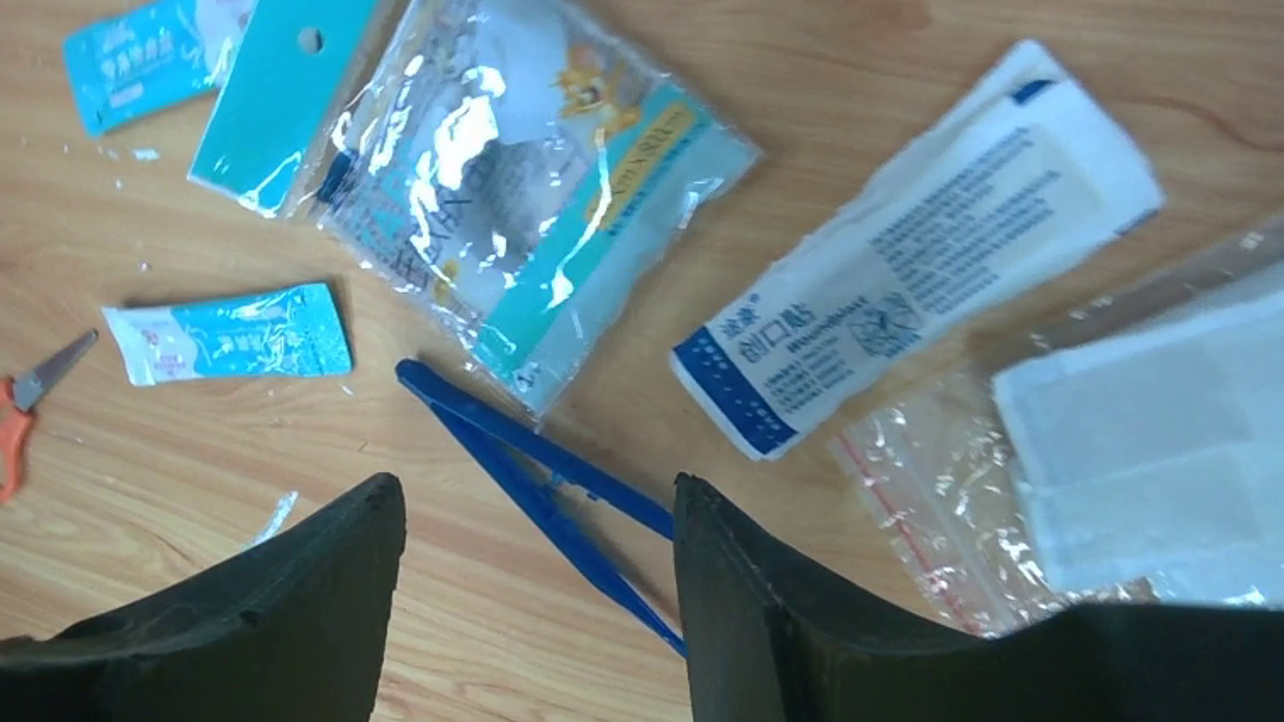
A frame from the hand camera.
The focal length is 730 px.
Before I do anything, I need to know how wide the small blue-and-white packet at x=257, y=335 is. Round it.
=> 2 cm
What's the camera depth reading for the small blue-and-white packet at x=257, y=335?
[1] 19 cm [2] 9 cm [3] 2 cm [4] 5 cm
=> [1] 19 cm
